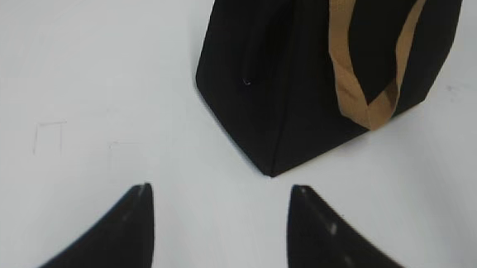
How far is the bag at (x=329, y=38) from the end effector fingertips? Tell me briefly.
Distance from the fingertips to the bag at (x=329, y=38): 22.2 cm.
